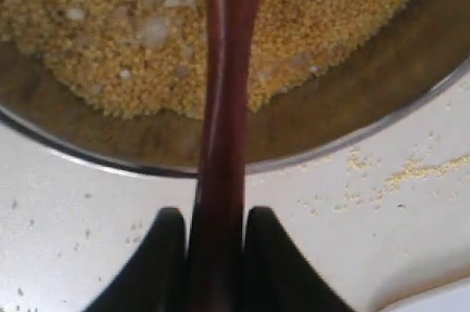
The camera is 0.151 meters above the table.
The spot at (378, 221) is 0.000 meters above the table.
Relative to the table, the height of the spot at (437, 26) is 0.053 meters.
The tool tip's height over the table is 0.082 meters.
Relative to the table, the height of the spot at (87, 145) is 0.063 meters.
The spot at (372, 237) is 0.000 meters above the table.
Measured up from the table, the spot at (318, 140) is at 0.063 meters.
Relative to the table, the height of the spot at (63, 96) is 0.053 meters.
